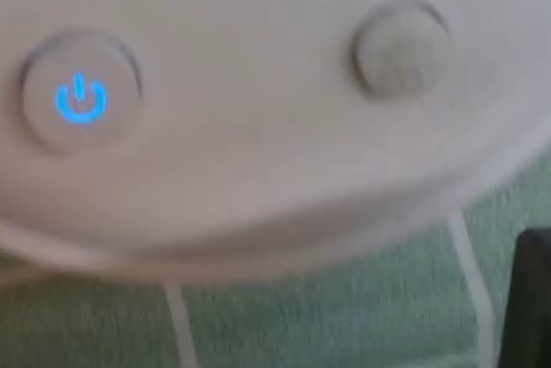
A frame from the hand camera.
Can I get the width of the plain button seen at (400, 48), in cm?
roughly 1.3 cm
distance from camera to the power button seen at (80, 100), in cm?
roughly 14.3 cm
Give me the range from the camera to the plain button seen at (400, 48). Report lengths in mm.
roughly 146 mm
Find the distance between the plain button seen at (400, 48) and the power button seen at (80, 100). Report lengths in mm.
roughly 42 mm
